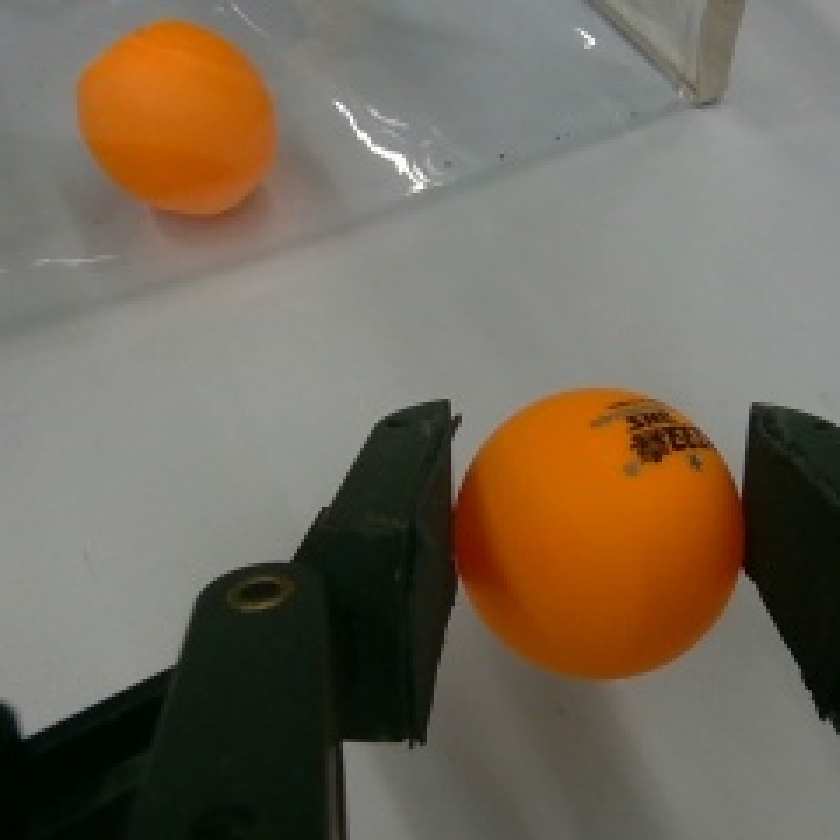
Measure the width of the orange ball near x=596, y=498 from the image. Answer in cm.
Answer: Around 3.2 cm across.
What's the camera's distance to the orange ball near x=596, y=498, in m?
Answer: Around 0.077 m.
